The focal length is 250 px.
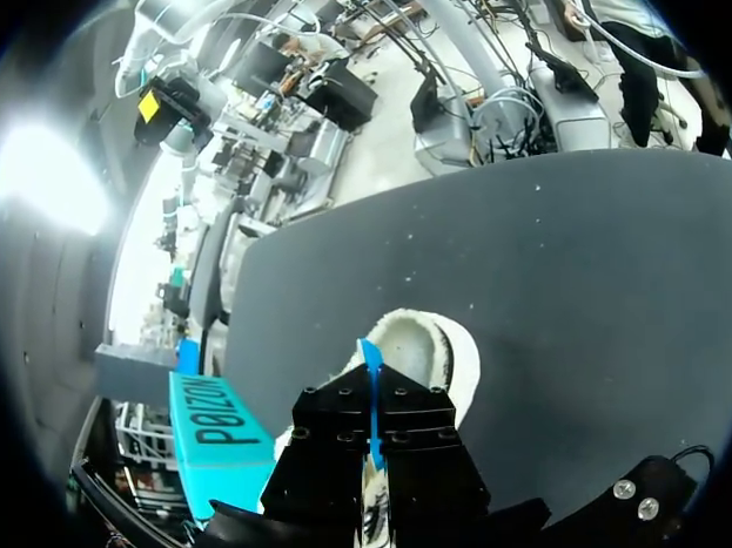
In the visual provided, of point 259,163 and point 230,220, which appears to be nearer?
point 230,220

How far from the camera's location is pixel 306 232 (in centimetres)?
39.2

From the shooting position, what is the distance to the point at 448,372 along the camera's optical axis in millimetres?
125

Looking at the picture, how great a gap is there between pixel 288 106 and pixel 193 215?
3.582 meters

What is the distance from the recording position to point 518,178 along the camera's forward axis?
0.166 metres

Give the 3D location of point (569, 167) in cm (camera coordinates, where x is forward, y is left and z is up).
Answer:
(13.4, -16.0, 8.7)

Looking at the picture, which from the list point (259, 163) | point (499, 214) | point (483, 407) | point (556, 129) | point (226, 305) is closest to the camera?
point (483, 407)

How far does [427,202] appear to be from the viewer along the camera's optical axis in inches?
9.09

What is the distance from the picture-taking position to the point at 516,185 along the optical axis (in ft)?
0.548

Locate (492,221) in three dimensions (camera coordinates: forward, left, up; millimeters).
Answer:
(176, -101, 43)

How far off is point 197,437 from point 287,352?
0.657 feet

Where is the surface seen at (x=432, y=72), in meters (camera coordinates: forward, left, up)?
(0.757, -0.272, 0.852)

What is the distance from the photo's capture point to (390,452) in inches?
2.41

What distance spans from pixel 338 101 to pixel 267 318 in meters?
1.956

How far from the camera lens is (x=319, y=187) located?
1.907 m

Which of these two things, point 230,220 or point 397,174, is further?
point 397,174

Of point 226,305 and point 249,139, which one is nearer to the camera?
point 226,305

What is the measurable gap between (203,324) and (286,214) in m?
1.464

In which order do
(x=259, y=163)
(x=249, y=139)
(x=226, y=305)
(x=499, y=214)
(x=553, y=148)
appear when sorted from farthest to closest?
(x=259, y=163), (x=249, y=139), (x=226, y=305), (x=553, y=148), (x=499, y=214)

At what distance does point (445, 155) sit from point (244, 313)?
2.898 feet

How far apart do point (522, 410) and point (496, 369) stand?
0.119 feet

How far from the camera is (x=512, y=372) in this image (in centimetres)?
13.6

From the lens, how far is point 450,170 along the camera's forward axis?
0.937 metres
